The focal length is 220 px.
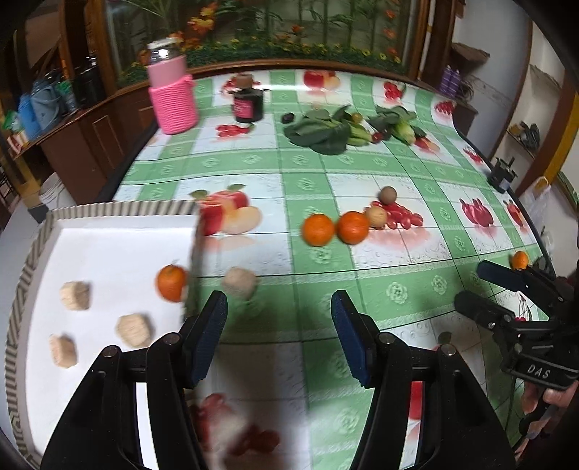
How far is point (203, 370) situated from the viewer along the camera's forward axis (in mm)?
74

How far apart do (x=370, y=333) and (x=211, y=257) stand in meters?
0.161

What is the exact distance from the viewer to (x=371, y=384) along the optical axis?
6.1 centimetres

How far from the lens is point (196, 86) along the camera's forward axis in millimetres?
418

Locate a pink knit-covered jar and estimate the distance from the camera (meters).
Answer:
[172, 96], 0.287 meters

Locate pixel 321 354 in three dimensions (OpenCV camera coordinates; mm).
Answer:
(33, 91, 152)

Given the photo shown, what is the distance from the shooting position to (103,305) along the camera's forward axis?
154mm

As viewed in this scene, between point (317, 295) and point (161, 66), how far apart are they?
15.58 inches

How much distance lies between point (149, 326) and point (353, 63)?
1.427m

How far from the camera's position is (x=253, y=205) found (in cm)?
24.1

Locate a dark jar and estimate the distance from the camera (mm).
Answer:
(249, 101), 331 mm

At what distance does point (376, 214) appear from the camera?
0.213m

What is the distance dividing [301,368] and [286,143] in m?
0.298

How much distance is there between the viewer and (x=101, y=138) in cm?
89.0

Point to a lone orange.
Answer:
[519, 259]

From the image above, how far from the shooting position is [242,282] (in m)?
0.167

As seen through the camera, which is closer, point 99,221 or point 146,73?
point 99,221

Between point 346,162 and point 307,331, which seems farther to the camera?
point 346,162

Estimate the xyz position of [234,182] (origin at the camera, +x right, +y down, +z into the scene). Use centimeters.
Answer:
(-5.5, -6.7, 26.5)

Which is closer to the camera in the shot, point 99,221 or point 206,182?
point 99,221
